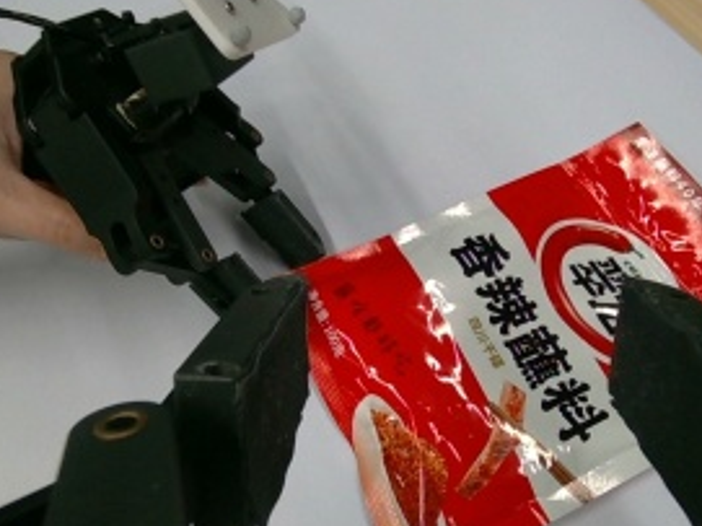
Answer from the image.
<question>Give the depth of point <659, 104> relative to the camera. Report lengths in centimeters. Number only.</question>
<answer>32.4</answer>
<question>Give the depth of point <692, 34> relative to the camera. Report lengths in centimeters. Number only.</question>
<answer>37.5</answer>
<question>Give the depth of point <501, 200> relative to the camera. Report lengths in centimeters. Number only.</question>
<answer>29.8</answer>
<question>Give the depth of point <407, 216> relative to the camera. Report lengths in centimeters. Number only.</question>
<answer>30.5</answer>
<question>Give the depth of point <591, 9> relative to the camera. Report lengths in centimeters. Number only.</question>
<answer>36.5</answer>
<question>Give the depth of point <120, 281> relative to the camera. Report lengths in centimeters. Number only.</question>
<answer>30.6</answer>
